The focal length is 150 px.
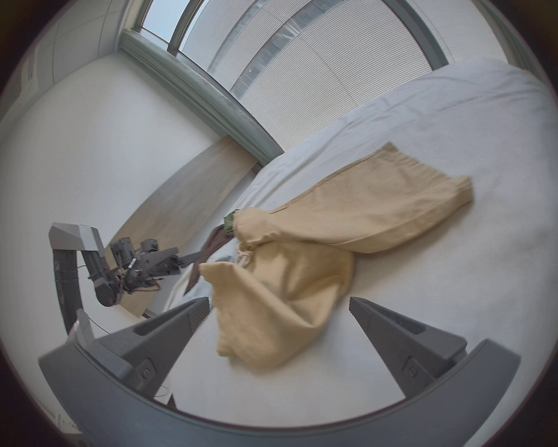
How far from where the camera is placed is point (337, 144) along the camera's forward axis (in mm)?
477

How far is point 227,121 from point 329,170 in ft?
3.811

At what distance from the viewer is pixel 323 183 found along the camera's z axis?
35.7cm

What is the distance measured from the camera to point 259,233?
0.242m

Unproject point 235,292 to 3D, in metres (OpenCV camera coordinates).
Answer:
(-0.054, 0.085, 0.175)

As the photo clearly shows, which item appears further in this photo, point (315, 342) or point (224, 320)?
point (224, 320)

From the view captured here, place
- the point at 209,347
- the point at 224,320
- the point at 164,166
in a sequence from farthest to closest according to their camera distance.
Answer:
the point at 164,166, the point at 209,347, the point at 224,320

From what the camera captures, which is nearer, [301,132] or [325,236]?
[325,236]

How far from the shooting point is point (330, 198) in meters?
0.297

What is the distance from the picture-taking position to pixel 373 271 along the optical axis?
14.6 cm

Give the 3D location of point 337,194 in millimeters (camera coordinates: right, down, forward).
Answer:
(119, -60, 287)

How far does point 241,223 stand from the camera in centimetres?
31.2

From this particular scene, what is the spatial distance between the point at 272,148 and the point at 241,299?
1289mm

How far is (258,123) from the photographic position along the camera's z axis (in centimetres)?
120.7

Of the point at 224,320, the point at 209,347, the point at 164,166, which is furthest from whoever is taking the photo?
the point at 164,166

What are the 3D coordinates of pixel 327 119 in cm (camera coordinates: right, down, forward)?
(37.2, -79.1, 97.3)

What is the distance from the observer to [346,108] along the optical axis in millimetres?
853

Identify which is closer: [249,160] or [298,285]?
[298,285]

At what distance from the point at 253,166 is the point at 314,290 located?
1339 mm

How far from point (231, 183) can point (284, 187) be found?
0.740m

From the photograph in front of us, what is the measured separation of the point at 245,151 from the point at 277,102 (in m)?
0.515

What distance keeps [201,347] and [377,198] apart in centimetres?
45.4

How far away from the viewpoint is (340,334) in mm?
126
